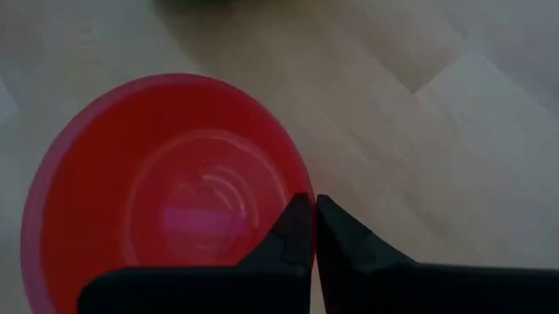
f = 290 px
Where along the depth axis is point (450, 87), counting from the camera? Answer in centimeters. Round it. Around 16 centimeters
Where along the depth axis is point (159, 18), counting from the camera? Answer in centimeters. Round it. Around 21 centimeters
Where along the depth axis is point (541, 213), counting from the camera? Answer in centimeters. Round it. Around 15 centimeters
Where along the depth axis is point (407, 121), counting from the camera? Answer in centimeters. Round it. Around 16 centimeters
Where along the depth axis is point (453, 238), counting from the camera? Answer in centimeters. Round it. Around 15 centimeters
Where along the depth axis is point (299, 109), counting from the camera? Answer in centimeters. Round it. Around 18 centimeters
